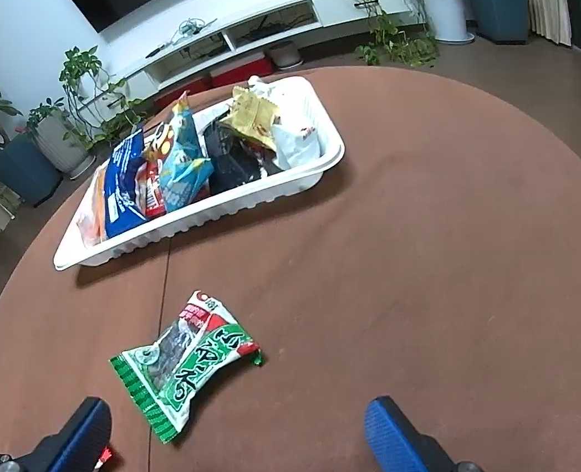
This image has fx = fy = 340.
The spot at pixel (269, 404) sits 15.3 centimetres from the camera.
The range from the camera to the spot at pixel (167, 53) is 167.5 centimetres.
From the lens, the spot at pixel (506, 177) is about 20.7 centimetres away.
